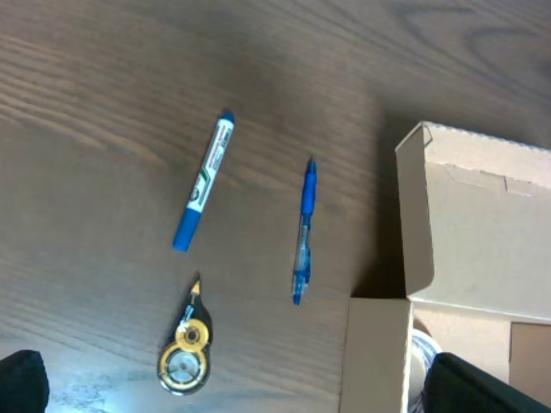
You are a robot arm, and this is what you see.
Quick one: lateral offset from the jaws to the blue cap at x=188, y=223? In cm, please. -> It's 4.0 cm left.
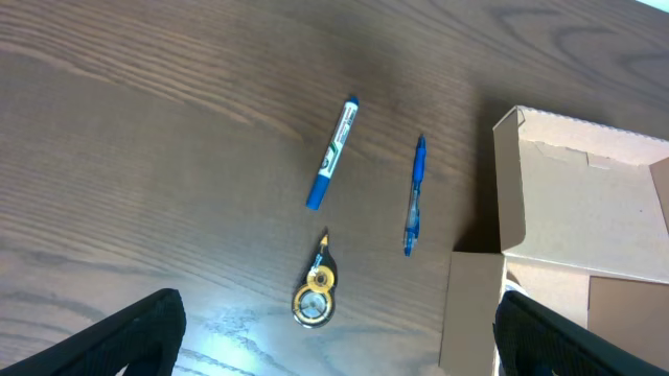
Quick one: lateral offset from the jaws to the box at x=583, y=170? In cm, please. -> It's 25.0 cm right.
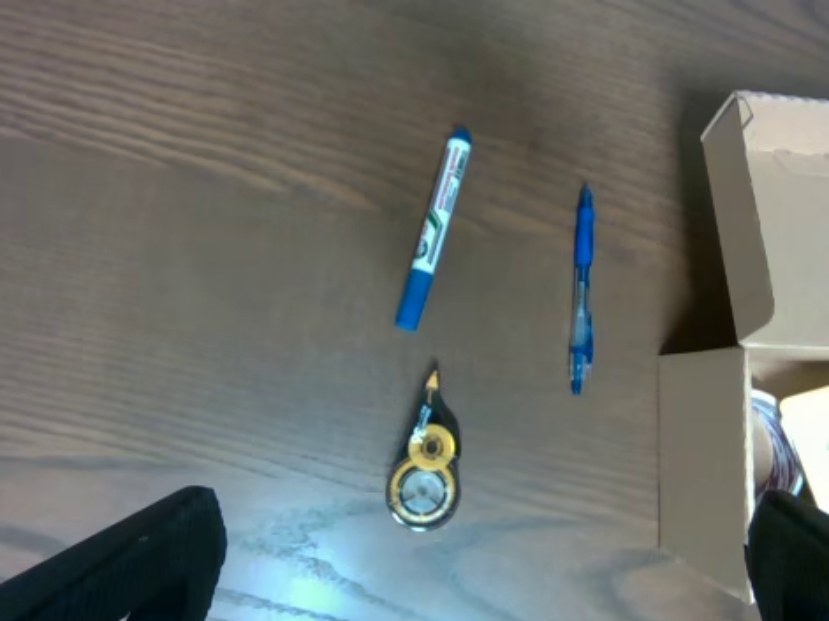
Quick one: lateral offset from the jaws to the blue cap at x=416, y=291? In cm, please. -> It's 4.2 cm left.
